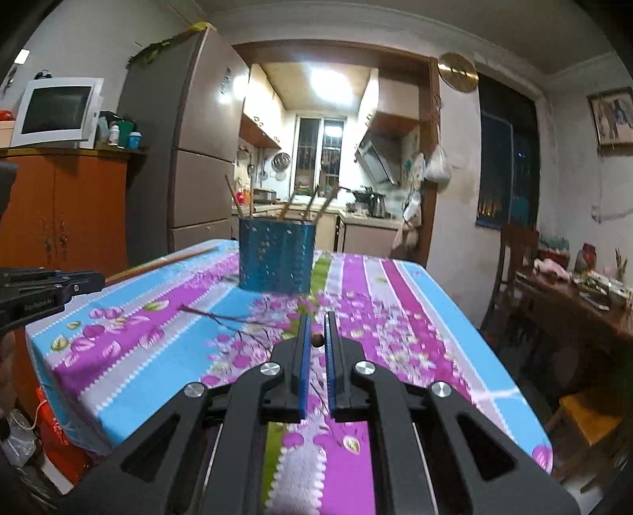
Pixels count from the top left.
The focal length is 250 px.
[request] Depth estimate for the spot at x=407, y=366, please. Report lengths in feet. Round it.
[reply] 1 ft, roughly.
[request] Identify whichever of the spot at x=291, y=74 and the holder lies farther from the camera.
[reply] The spot at x=291, y=74 is more distant.
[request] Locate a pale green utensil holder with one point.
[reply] There isn't a pale green utensil holder in this view.
